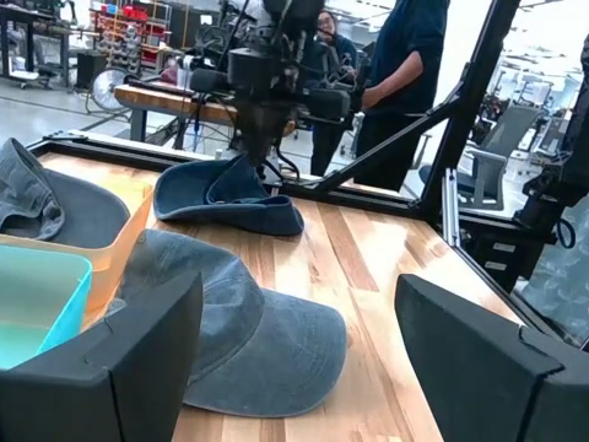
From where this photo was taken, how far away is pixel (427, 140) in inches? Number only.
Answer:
32.4
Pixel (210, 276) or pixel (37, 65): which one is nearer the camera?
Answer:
pixel (210, 276)
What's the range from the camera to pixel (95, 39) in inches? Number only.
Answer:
149.3
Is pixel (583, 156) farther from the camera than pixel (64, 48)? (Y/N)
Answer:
N
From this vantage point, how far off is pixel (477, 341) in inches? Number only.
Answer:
3.0
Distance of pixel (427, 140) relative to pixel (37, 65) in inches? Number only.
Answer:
179.4
